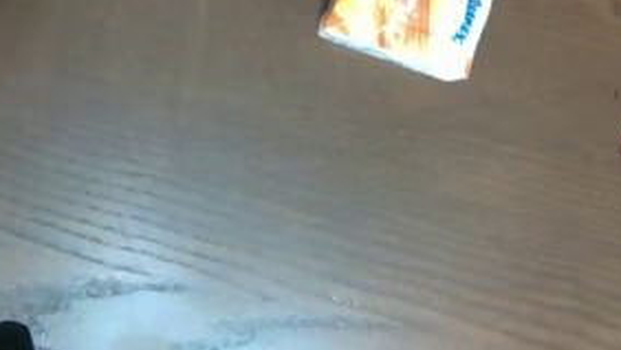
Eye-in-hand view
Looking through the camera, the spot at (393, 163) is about 36.9 cm away.
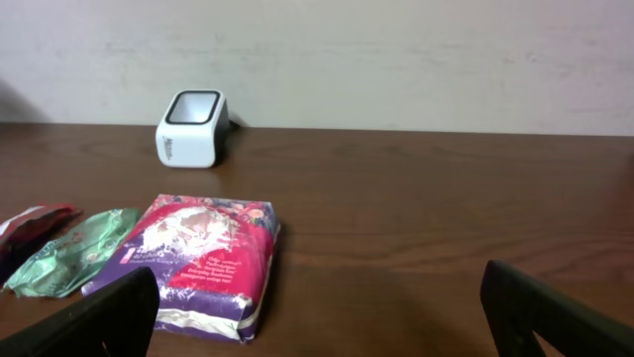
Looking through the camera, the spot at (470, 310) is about 27.3 cm away.
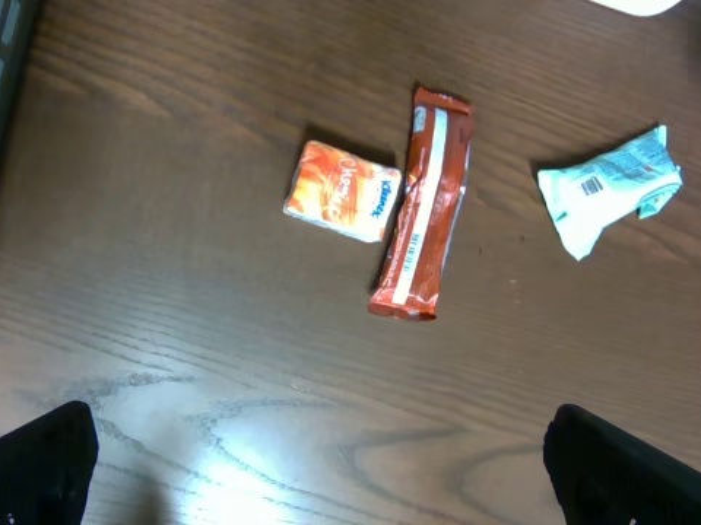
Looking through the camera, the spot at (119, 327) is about 33.7 cm away.
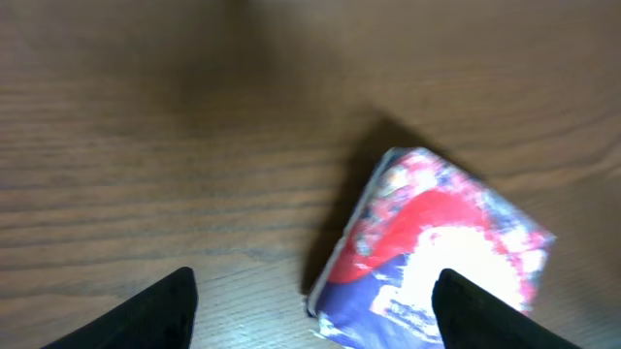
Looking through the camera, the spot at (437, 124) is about 25.0 cm away.
